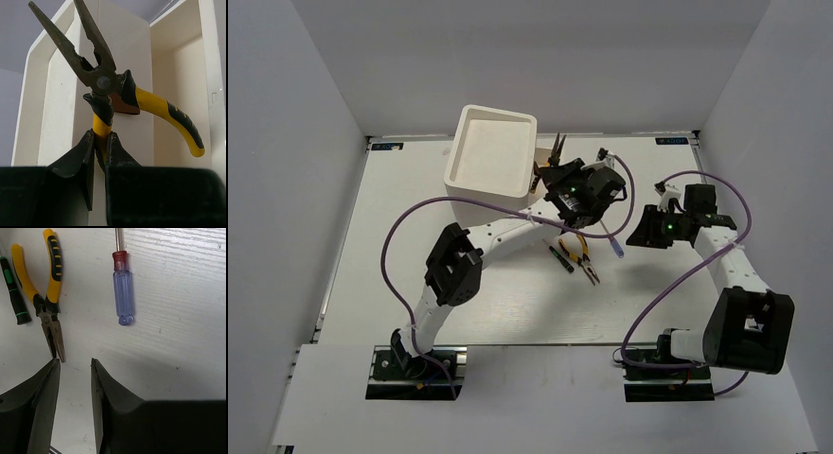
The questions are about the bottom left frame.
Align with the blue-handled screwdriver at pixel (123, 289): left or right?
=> Right, judging by the image.
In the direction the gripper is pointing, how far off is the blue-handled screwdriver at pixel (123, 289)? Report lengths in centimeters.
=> 9.0 centimeters or so.
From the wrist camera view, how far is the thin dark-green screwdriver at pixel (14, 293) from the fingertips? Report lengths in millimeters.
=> 185 millimeters.
